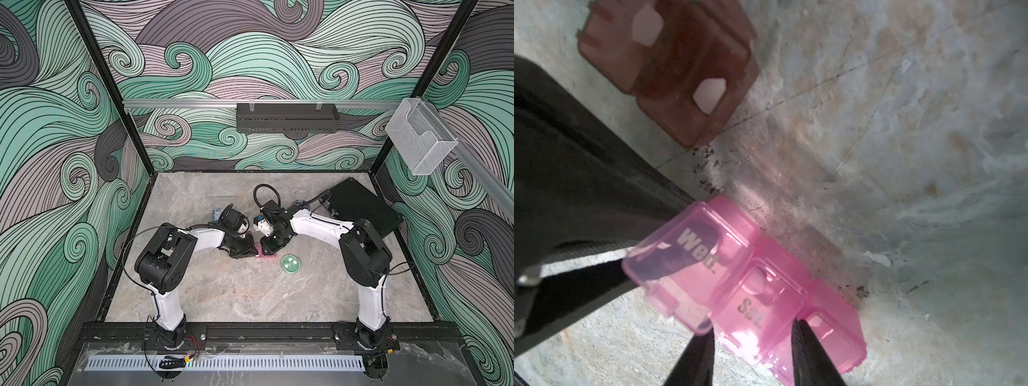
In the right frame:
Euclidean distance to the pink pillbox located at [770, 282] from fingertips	2.2 centimetres
